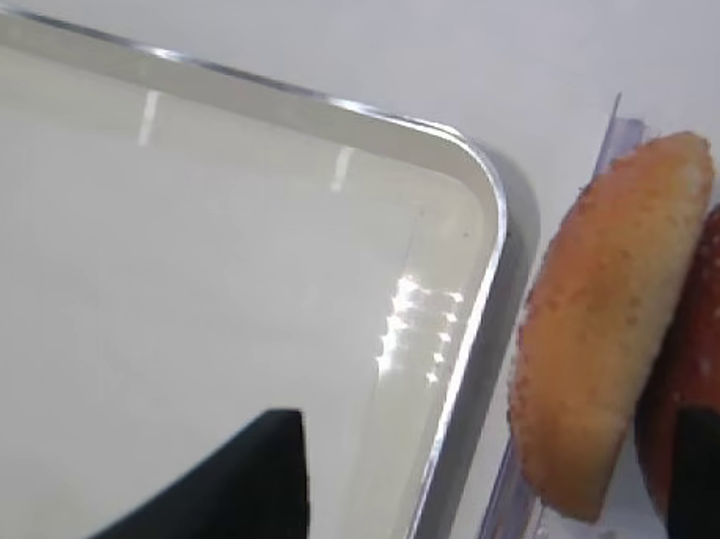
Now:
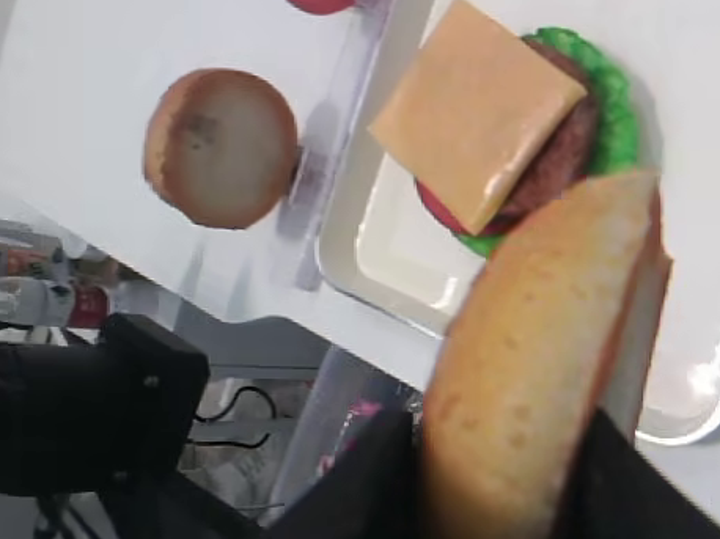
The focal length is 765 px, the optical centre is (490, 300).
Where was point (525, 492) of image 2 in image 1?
moved
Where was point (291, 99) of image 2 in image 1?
out of view
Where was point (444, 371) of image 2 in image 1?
moved
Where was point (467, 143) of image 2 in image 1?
out of view
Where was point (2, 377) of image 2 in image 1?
out of view
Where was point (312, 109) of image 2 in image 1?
out of view
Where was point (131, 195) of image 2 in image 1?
out of view
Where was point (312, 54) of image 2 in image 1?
out of view
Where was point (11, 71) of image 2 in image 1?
out of view
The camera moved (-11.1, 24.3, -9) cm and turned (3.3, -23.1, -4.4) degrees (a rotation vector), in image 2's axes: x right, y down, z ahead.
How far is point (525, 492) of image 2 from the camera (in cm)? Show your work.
Same point in image 1: it moved, so can't triangulate
Depth by eye ≈ 9.8 cm
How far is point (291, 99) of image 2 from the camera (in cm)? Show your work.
Same point in image 1: out of view, so can't triangulate
Depth by eye ≈ 51.9 cm
